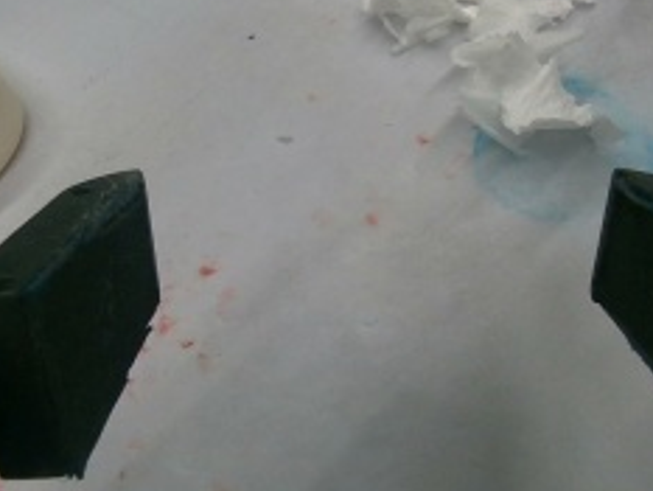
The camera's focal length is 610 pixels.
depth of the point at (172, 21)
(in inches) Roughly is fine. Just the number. 9
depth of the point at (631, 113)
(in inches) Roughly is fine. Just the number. 6
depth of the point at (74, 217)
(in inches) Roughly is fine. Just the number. 4
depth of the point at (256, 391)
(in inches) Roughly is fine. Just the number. 6
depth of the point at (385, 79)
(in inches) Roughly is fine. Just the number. 7
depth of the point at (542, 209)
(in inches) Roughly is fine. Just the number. 6
